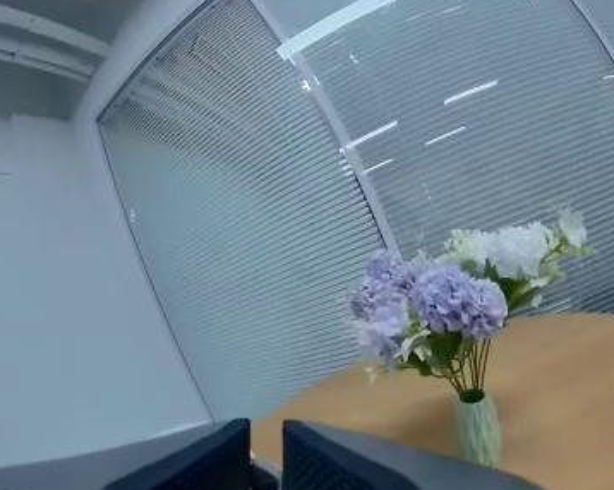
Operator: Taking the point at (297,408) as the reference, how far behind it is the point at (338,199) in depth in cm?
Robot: 26.9 centimetres
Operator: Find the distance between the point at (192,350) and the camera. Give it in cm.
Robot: 105.0 centimetres
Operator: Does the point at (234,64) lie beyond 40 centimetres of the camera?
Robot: Yes
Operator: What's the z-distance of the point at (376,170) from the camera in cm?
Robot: 80.9 centimetres
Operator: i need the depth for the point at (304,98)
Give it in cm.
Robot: 85.0 centimetres
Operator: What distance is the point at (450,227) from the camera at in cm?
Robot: 75.8 centimetres
